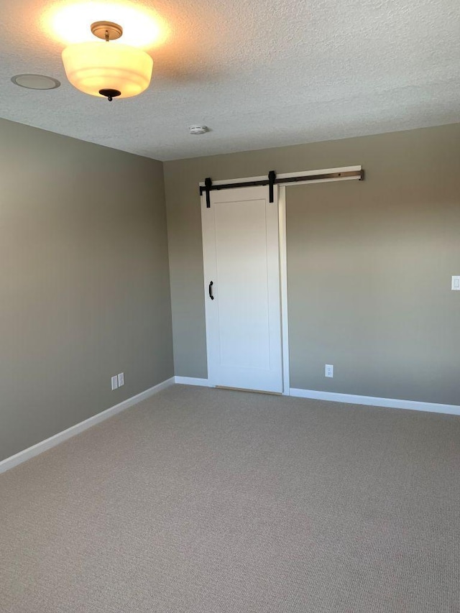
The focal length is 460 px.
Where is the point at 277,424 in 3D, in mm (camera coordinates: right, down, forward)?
(401, 990, 3836)

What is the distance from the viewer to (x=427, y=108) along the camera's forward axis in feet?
10.4

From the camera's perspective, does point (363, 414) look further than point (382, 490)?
Yes

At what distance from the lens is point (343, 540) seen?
2.31m

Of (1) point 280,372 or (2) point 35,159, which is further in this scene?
(1) point 280,372

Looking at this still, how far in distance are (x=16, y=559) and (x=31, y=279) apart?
5.97 feet

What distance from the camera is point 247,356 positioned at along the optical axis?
4.64 meters

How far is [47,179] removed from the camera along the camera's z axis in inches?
134

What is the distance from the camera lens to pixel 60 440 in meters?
3.58

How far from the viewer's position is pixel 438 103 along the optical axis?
3.06 meters

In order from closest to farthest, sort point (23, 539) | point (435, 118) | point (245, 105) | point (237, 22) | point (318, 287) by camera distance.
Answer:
point (237, 22) < point (23, 539) < point (245, 105) < point (435, 118) < point (318, 287)

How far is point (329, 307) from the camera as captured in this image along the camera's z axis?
4246 mm

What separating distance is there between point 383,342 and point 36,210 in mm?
3052

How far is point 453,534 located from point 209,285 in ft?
10.1

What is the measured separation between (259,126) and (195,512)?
2718 millimetres

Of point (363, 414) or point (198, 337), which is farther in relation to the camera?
point (198, 337)

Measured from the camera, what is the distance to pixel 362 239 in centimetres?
404

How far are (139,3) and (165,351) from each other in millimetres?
3585

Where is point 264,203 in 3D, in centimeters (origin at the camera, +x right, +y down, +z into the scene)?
(32, -98, 434)

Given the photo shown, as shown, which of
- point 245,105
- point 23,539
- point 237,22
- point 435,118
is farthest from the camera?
point 435,118

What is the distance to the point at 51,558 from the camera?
2260mm

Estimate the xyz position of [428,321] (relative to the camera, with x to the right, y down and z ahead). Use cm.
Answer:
(169, 13, 389)

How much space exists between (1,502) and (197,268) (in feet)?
9.07
